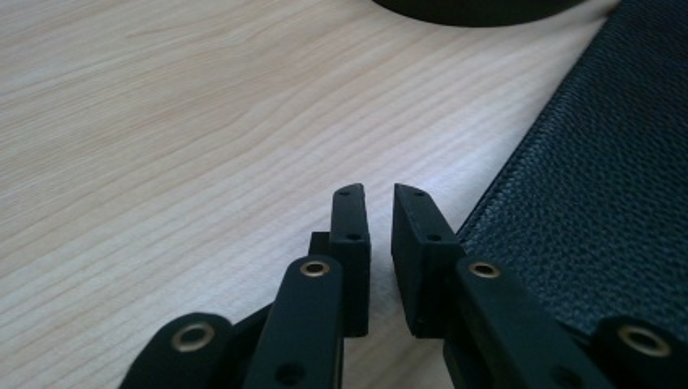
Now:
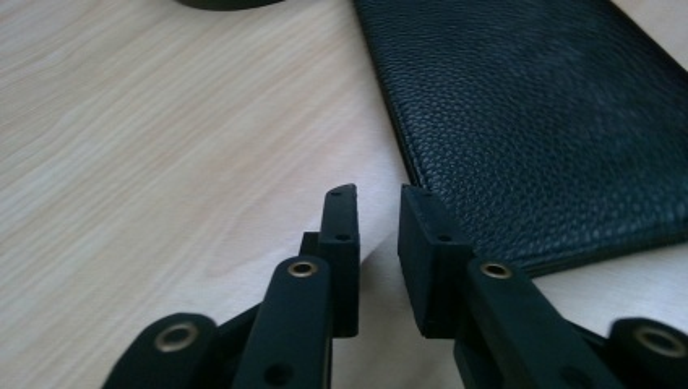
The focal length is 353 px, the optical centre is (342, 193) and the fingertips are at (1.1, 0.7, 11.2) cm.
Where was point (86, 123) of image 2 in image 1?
[282, 122]
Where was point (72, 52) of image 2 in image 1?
[255, 34]
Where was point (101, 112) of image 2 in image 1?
[298, 112]
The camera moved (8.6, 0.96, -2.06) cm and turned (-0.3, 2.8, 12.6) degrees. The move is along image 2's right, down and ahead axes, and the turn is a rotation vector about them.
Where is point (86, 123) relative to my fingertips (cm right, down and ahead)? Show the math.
Match in image 1: (282, 122)
Lens distortion: small
With the camera's turn undone = (282, 122) rotated by (0.3, -2.8, -12.6) degrees = (250, 136)
Disparity in x = 250 - 86 = 164 px
Pixels from centre = 250 - 342 = -92 px
Depth = (focal length · move right - pixels from centre · move ahead) / disparity = (353 · 8.6 - (-92) · (-2.06)) / 164 = (3035.8 - 189.52) / 164 = 2846.28 / 164 = 17.4 cm
Right of the camera ≈ -12.8 cm
Down from the camera ≈ -3.5 cm
From the fingertips = (right, down, depth) - fingertips = (-12.8, -3.5, 17.4) - (1.1, 0.7, 11.2) = (-13.9, -4.2, 6.2) cm
Would the fingertips close on that exact spot? no
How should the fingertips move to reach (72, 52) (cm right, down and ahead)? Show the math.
Match in image 1: (255, 34)
Lens distortion: small
With the camera's turn undone = (255, 34) rotated by (0.3, -2.8, -12.6) degrees = (203, 54)
Disparity in x = 203 - 72 = 131 px
Pixels from centre = 203 - 342 = -139 px
Depth = (focal length · move right - pixels from centre · move ahead) / disparity = (353 · 8.6 - (-139) · (-2.06)) / 131 = (3035.8 - 286.34) / 131 = 2749.46 / 131 = 21.0 cm
Right of the camera ≈ -16.3 cm
Down from the camera ≈ -8.5 cm
From the fingertips = (right, down, depth) - fingertips = (-16.3, -8.5, 21.0) - (1.1, 0.7, 11.2) = (-17.4, -9.2, 9.8) cm
Would the fingertips close on that exact spot? no
